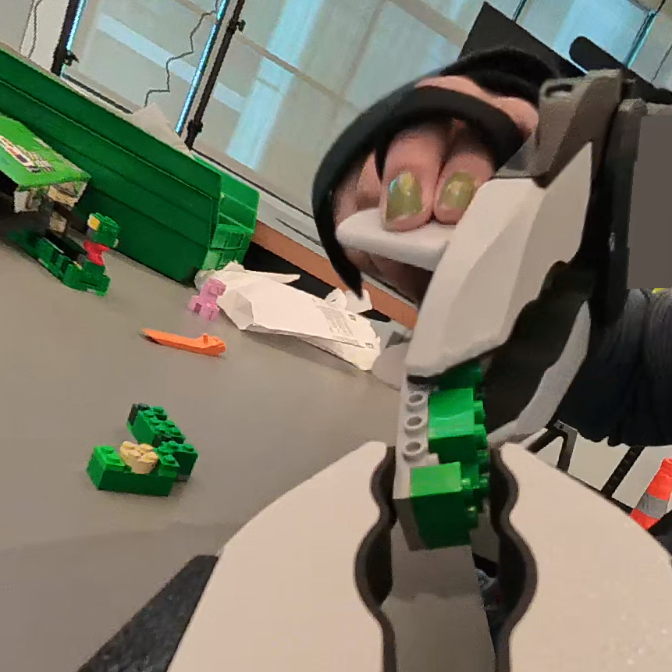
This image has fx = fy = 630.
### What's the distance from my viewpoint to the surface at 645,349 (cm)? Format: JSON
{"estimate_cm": 38.1}

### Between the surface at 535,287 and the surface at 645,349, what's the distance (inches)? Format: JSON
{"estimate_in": 10.4}

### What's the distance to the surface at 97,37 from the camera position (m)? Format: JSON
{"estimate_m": 4.565}

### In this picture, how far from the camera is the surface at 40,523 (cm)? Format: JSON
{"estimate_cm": 24.7}

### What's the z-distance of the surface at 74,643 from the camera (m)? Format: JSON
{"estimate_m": 0.192}

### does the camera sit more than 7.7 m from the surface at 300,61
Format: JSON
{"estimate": false}

